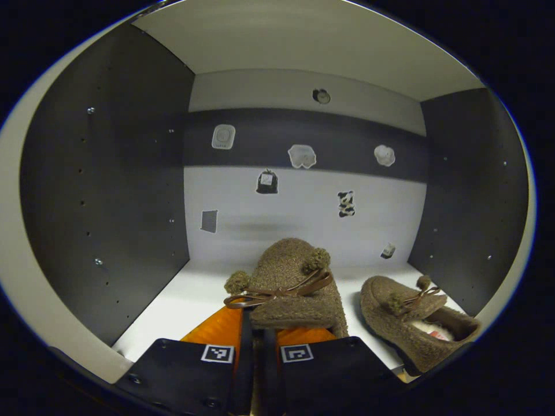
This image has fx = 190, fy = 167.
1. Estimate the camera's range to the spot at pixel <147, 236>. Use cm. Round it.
19 cm
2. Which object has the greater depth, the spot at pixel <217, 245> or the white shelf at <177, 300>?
the spot at pixel <217, 245>
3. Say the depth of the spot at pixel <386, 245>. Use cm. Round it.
35 cm
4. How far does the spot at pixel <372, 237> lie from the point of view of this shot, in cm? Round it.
34 cm
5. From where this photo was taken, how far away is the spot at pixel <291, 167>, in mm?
295 mm
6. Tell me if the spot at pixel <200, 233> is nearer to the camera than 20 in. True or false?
true
